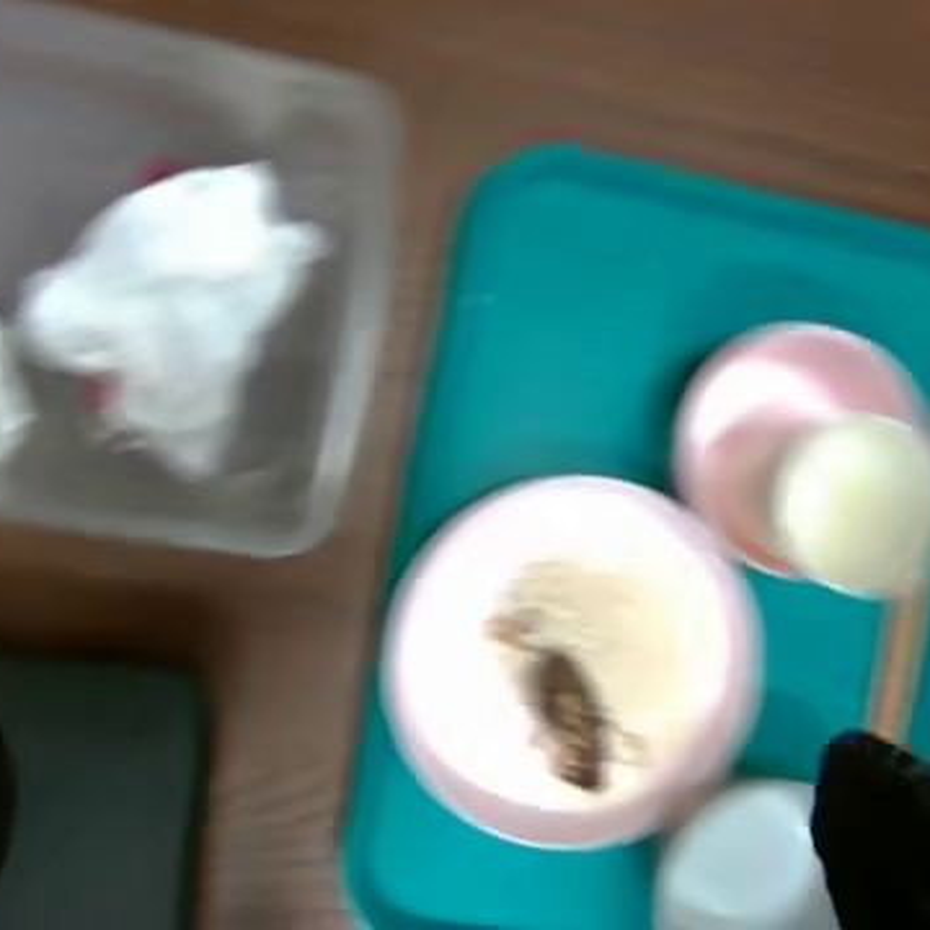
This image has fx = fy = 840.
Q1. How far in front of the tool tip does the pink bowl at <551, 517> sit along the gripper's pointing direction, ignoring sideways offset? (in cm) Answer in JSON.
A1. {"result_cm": 29.7}

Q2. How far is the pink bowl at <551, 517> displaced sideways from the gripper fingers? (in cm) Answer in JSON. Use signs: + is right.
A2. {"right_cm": 6.6}

